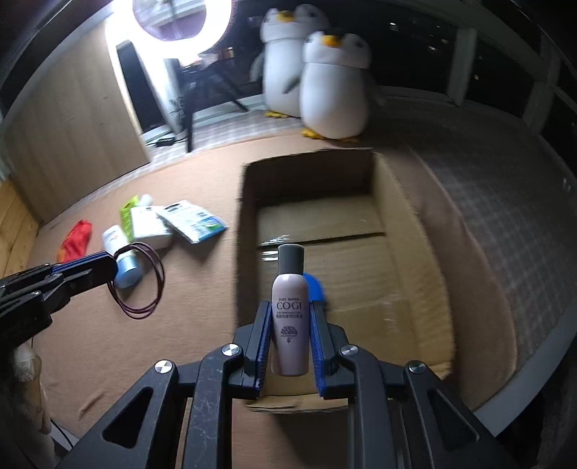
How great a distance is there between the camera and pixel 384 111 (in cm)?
42.9

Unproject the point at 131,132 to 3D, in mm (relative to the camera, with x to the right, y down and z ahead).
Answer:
(-354, -263, 354)

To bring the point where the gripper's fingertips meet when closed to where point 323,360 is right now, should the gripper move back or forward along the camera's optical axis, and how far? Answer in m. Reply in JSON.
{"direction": "back", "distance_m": 0.053}

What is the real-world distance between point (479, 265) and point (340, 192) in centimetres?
22.3

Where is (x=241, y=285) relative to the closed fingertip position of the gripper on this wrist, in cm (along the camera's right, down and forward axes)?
(-4.2, -0.6, 5.8)

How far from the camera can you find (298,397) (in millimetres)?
165

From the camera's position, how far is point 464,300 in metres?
0.200

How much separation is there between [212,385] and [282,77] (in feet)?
1.531

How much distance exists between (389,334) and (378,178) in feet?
0.603

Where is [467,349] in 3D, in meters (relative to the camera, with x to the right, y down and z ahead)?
(0.201, 0.112, 0.170)

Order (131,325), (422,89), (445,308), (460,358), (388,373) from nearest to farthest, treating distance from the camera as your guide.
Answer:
(388,373)
(445,308)
(460,358)
(131,325)
(422,89)

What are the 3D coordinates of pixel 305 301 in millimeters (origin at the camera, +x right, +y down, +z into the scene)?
(8, 26, 111)

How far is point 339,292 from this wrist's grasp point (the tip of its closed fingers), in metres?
0.107

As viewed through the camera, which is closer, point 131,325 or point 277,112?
point 131,325

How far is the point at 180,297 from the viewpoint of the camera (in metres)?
0.243

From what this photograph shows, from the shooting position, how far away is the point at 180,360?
204 mm

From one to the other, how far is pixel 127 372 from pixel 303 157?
35.4cm

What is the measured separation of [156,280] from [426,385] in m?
0.303

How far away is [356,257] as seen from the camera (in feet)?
0.790

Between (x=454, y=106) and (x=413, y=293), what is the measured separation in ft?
2.458

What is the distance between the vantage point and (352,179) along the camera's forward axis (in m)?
0.280

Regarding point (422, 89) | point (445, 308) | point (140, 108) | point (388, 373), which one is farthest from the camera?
point (422, 89)

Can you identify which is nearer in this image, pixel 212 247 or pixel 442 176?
pixel 212 247

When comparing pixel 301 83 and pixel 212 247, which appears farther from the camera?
pixel 301 83

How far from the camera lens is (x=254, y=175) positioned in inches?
10.35

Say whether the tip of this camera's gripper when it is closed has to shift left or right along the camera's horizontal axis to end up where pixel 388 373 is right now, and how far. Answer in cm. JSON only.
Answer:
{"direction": "right", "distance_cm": 3.7}

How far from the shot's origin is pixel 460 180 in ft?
0.975
